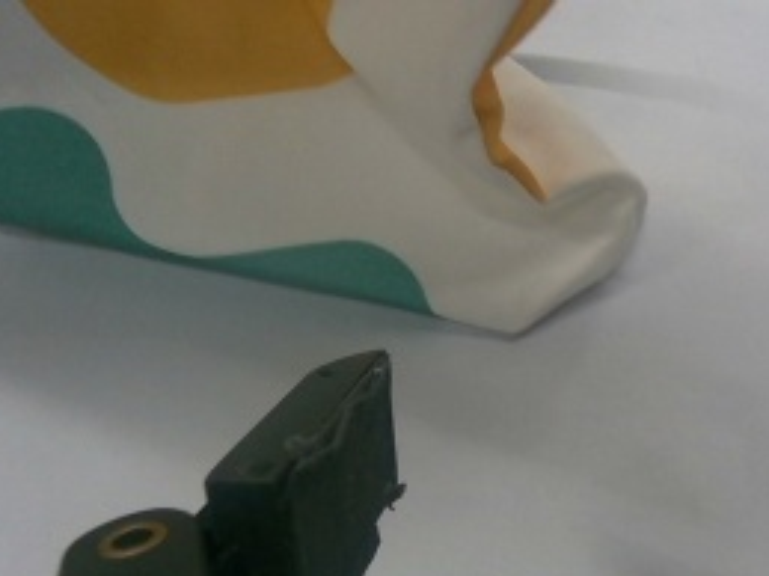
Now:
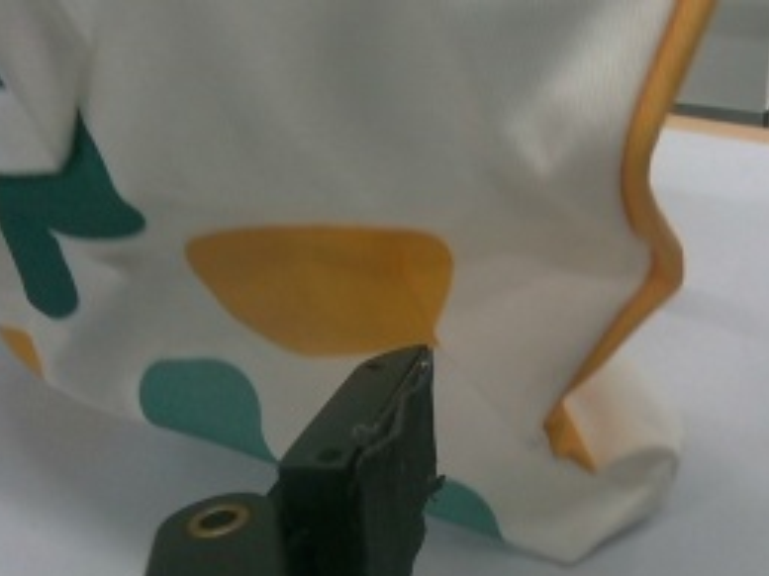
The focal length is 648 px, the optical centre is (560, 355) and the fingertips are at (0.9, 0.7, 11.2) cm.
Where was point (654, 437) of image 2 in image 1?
[613, 166]
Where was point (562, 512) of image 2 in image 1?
[501, 272]
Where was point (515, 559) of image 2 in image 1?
[446, 334]
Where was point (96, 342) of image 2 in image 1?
out of view
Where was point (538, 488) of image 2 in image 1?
[471, 244]
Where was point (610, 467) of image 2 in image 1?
[560, 196]
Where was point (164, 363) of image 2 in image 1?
out of view
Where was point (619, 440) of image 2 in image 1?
[569, 166]
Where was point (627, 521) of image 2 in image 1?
[584, 282]
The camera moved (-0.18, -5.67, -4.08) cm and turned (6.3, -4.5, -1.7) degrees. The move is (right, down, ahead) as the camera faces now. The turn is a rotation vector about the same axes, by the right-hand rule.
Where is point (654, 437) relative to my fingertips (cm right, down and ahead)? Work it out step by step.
Match in image 1: (613, 166)
Lens distortion: small
Corrected for the turn = (613, 166) rotated by (-6.3, 4.5, 1.7) degrees = (667, 242)
Parallax in y = 242 - 437 = -195 px
Pixels from centre = 242 - 355 = -113 px
Depth = (focal length × move down - pixels from centre × move ahead) / parallax = (648 × (-5.67) - (-113) × (-4.08)) / (-195) = (-3674.16 - 461.04) / (-195) = -4135.2 / (-195) = 21.2 cm
Right of the camera = (x - centre x) × depth / focal length = (654 - 560) × 21.2 / 648 = 3.1 cm
Down from the camera = (y - centre y) × depth / focal length = (437 - 355) × 21.2 / 648 = 2.7 cm
Offset = (right, down, depth) - fingertips = (3.1, 2.7, 21.2) - (0.9, 0.7, 11.2) = (2.2, 2.0, 10.0) cm
Between the fingers? no
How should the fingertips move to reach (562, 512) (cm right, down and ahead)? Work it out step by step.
Match in image 1: (501, 272)
Lens distortion: small
Corrected for the turn = (501, 272) rotated by (-6.3, 4.5, 1.7) degrees = (554, 343)
Parallax in y = 343 - 512 = -169 px
Pixels from centre = 343 - 355 = -12 px
Depth = (focal length × move down - pixels from centre × move ahead) / parallax = (648 × (-5.67) - (-12) × (-4.08)) / (-169) = (-3674.16 - 48.96) / (-169) = -3723.12 / (-169) = 22.0 cm
Right of the camera = (x - centre x) × depth / focal length = (562 - 560) × 22.0 / 648 = 0.1 cm
Down from the camera = (y - centre y) × depth / focal length = (512 - 355) × 22.0 / 648 = 5.3 cm
Offset = (right, down, depth) - fingertips = (0.1, 5.3, 22.0) - (0.9, 0.7, 11.2) = (-0.8, 4.6, 10.8) cm
Between the fingers? no
